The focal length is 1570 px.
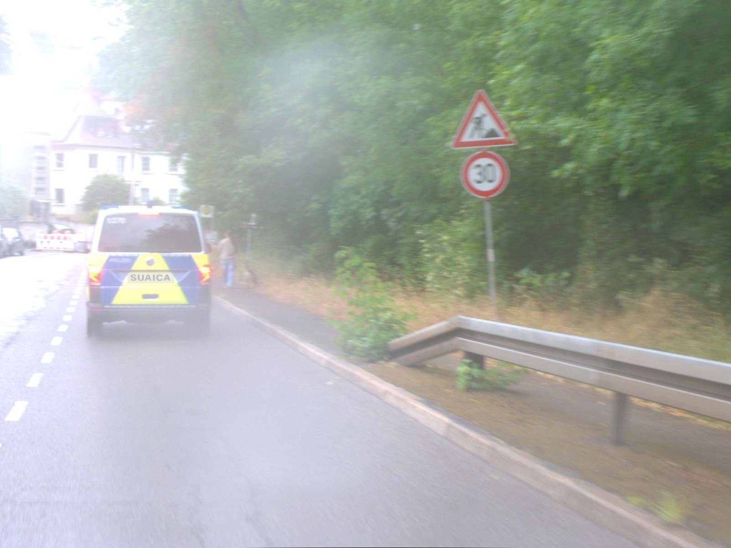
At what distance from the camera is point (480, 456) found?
1083cm

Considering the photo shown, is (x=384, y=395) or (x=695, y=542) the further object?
(x=384, y=395)

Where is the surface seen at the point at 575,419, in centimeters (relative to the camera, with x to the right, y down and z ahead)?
(160, 110, 1192)

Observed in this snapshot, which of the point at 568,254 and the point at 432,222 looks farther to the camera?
the point at 432,222

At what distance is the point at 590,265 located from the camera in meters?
21.6

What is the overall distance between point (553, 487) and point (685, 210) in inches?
376

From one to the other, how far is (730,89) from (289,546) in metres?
7.46

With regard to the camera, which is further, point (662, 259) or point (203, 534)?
point (662, 259)

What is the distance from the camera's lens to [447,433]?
12.1 meters

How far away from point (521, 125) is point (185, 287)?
17.2 ft

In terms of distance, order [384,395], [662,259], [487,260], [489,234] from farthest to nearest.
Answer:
[487,260] > [489,234] > [662,259] > [384,395]

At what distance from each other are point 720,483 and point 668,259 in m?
11.8

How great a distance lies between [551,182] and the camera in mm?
22210

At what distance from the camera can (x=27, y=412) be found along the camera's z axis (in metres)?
13.7

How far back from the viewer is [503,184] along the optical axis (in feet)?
66.1

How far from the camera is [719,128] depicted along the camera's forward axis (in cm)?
1397

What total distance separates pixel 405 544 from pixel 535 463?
214 centimetres

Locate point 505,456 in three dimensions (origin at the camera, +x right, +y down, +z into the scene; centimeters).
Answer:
(92, 120, 1031)

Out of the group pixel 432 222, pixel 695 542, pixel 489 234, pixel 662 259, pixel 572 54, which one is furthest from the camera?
pixel 432 222

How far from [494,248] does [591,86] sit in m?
5.50

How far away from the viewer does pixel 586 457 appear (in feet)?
32.1

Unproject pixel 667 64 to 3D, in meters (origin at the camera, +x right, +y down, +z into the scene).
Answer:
(2.75, -1.90, 14.25)

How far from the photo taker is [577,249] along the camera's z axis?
21471mm
